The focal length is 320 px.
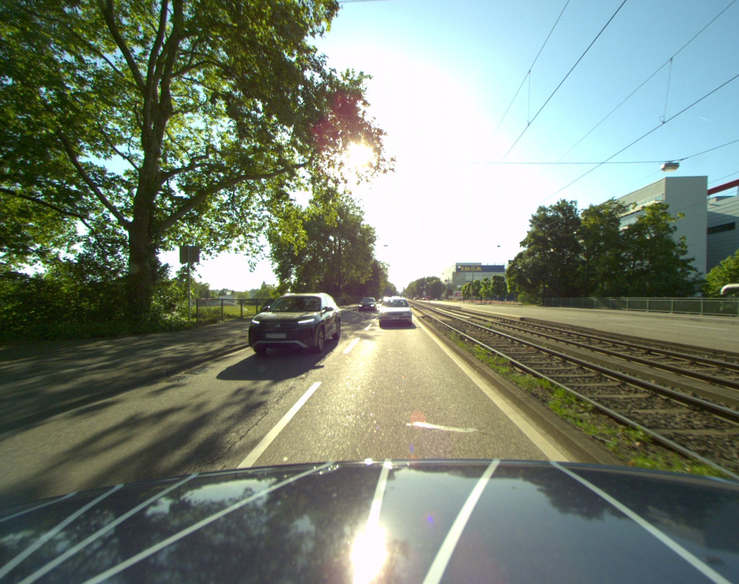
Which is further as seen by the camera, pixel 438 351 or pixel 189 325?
pixel 189 325

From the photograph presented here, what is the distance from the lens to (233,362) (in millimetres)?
8519

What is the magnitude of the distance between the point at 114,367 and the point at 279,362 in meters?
3.44

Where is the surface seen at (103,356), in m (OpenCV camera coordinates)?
(-6.69, 1.65, 8.54)

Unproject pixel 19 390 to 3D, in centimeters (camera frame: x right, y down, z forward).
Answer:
(-582, 165, 572)

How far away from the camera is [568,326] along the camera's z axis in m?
17.1

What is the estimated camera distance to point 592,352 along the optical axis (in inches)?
389

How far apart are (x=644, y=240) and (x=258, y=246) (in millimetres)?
38835

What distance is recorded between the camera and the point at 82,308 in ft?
46.0

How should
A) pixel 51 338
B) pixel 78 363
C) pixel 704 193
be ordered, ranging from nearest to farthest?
pixel 78 363 < pixel 51 338 < pixel 704 193

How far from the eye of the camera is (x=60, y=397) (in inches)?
214

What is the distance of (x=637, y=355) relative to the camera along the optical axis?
350 inches

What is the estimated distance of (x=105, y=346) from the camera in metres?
9.99

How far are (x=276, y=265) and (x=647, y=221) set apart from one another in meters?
50.0

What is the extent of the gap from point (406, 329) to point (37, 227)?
18675 millimetres

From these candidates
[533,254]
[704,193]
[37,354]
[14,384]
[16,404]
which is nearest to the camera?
[16,404]

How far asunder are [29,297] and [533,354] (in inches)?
734

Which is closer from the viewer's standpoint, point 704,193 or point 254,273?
point 254,273

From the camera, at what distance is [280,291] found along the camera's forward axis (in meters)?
57.5

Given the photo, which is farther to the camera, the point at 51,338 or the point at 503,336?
the point at 503,336

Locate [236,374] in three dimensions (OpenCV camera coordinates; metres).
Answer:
(-2.83, 1.80, 7.12)

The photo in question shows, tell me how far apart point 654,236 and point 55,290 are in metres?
54.0

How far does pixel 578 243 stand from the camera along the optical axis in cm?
4572
